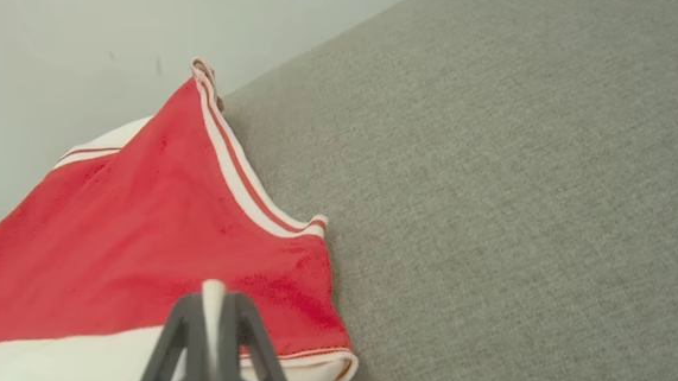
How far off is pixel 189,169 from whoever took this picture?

28.0 cm.

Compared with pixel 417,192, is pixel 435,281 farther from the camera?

No.

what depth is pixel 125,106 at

56.3 cm.

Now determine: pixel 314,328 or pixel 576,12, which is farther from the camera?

Pixel 576,12.

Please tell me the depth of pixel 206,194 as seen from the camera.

26.6 cm.

